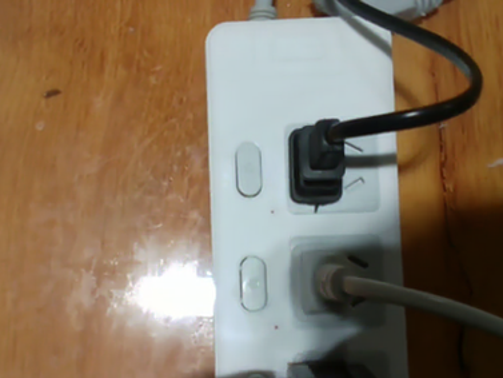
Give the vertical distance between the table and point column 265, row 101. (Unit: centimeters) 3.2 centimeters
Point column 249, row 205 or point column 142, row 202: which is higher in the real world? Point column 249, row 205
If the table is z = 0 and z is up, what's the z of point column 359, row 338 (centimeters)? 4.2 centimeters
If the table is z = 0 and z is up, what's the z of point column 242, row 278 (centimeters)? 4.4 centimeters
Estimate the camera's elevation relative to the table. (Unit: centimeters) 25.2 centimeters
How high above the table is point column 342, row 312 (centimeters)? 4.3 centimeters
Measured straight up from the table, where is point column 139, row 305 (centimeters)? 0.0 centimeters
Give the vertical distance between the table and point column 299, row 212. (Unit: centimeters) 3.2 centimeters
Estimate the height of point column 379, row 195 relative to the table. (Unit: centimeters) 3.1 centimeters
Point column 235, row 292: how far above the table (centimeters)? 4.5 centimeters
